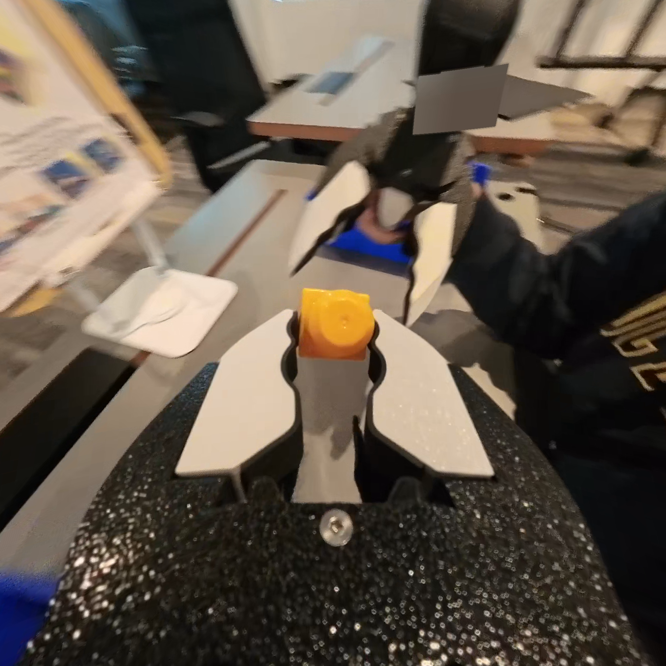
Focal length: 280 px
Need to know how much deeper the point at (125, 115) is than the point at (353, 657).
Options: 65 centimetres | 36 centimetres | 216 centimetres | 119 centimetres
36 centimetres
How much more remote from the camera is the point at (182, 156) than the point at (233, 511)?
Options: 253 centimetres | 508 centimetres
253 centimetres
In this picture, how far from the camera is the point at (214, 402)?
Options: 8 centimetres | 15 centimetres
8 centimetres
